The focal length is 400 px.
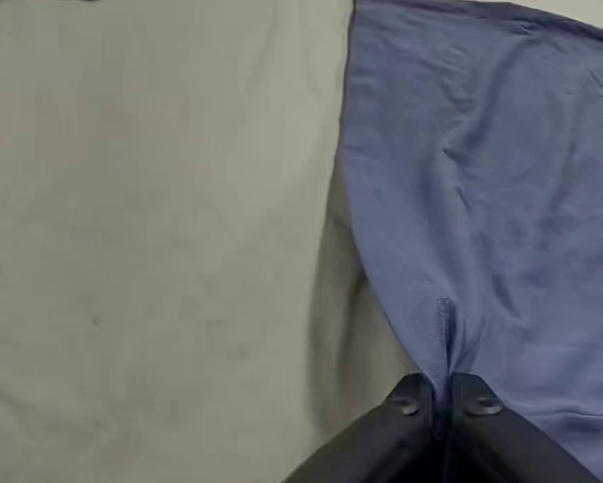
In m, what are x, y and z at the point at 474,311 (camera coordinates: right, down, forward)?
(0.071, 0.031, 0.155)

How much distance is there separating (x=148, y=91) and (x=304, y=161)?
0.163 meters

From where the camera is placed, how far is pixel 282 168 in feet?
0.847

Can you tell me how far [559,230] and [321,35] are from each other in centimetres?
29.2

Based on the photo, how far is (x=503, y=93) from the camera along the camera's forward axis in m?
0.292

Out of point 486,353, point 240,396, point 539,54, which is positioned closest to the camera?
point 486,353

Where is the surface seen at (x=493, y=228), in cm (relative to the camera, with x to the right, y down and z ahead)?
(11.2, -0.7, 21.8)

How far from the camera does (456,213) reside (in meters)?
0.216

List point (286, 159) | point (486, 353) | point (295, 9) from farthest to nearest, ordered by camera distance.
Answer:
point (295, 9), point (286, 159), point (486, 353)

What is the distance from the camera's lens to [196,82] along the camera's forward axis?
1.050ft

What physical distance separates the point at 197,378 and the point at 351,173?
147 millimetres

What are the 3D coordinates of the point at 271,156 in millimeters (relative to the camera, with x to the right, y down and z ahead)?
(-21, -55, 265)

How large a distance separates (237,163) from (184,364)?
0.430 feet

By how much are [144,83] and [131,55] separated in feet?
0.202

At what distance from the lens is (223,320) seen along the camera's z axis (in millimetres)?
202

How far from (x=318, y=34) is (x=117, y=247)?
272 mm

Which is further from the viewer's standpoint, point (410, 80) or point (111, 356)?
point (410, 80)

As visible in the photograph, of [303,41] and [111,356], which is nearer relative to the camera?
[111,356]

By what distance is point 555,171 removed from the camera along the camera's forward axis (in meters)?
0.217

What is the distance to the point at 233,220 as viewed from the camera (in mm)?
237

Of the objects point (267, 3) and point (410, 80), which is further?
point (267, 3)

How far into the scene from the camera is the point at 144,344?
19.5cm

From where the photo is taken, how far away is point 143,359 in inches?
7.53
